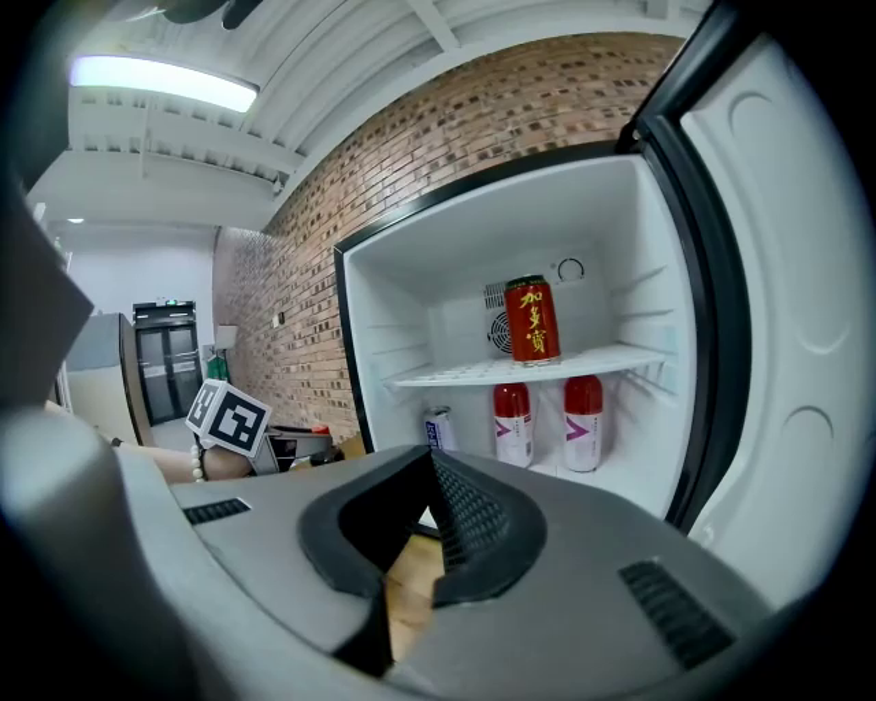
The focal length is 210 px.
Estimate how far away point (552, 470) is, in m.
0.314
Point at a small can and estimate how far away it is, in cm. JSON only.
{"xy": [438, 429], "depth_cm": 33.1}
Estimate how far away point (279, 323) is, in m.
1.474
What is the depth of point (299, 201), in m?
1.192
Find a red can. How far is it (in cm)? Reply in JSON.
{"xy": [531, 318], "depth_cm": 24.1}
